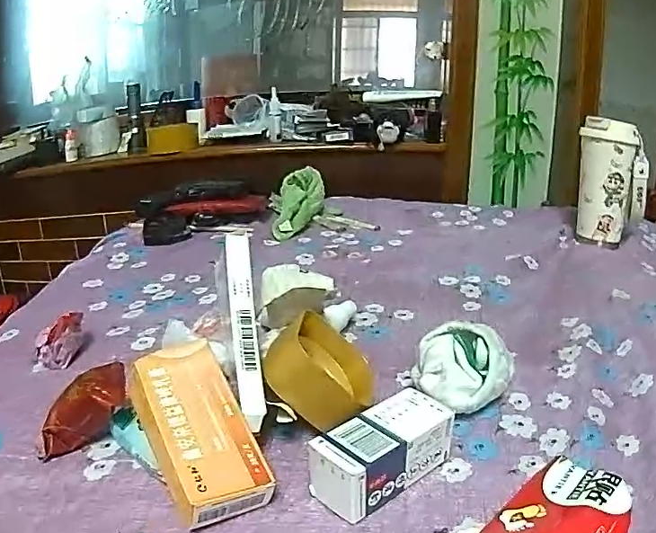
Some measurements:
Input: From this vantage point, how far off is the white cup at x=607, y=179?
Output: Roughly 70.0 cm.
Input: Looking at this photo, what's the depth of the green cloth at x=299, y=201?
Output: Roughly 77.5 cm.
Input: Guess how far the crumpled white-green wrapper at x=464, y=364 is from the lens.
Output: Roughly 34.0 cm.
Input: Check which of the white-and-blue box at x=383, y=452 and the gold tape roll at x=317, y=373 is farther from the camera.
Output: The gold tape roll.
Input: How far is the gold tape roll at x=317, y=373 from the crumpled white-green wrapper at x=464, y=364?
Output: Roughly 9.9 cm.
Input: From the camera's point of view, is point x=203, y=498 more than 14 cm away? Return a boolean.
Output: True
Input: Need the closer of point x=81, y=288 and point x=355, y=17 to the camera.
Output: Point x=81, y=288.
